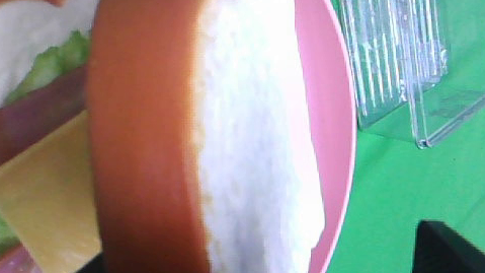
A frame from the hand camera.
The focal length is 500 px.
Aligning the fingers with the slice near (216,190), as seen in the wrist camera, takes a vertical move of 1.4 inches up.
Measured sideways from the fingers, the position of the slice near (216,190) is 0.4 inches to the left.
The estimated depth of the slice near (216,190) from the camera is 3.1 inches.
